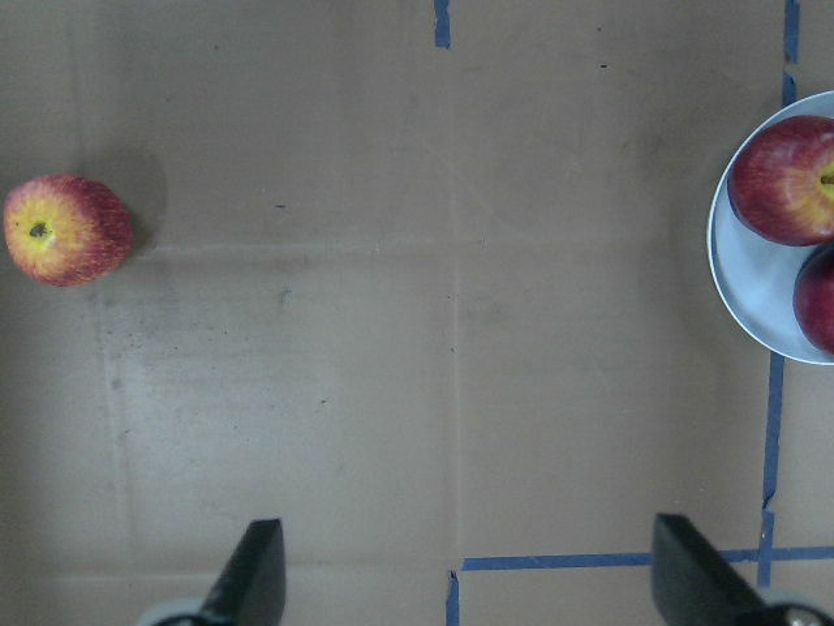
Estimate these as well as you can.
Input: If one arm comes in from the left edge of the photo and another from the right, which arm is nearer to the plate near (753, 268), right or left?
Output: right
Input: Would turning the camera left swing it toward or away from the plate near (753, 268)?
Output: away from
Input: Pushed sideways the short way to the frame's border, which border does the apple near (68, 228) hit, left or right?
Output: left
